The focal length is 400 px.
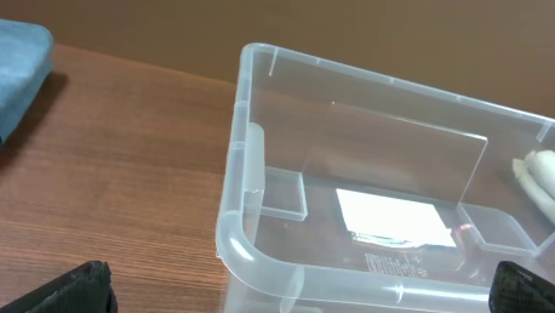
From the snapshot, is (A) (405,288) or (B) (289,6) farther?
(B) (289,6)

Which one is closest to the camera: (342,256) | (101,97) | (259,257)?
(259,257)

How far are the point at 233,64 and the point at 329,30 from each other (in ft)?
0.49

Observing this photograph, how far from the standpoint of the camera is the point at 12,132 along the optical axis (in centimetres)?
39.2

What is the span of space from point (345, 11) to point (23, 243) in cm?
46.2

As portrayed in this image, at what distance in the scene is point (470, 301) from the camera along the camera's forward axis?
16.3 centimetres

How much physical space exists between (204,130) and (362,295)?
35.3cm

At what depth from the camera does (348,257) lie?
350 millimetres

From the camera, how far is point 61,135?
15.97 inches

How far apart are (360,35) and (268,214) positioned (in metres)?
0.33

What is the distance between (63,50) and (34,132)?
0.21m

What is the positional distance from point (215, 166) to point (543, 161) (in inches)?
14.67

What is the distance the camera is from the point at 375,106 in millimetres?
400

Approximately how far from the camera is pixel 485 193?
18.44 inches

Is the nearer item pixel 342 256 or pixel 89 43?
pixel 342 256

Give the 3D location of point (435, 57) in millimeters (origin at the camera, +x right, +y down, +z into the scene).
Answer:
(247, -154, 590)

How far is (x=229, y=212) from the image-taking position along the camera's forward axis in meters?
0.17

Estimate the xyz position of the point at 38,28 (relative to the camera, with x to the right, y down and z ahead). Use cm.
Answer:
(-26.8, -14.4, 45.3)

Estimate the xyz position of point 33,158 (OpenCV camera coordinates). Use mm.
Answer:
(-220, 1, 370)

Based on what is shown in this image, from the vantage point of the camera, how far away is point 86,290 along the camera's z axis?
0.09 metres

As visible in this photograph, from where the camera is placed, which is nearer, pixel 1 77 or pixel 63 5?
pixel 1 77

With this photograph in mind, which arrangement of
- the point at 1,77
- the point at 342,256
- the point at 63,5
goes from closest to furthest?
the point at 342,256
the point at 1,77
the point at 63,5

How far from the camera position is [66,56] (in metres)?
0.55
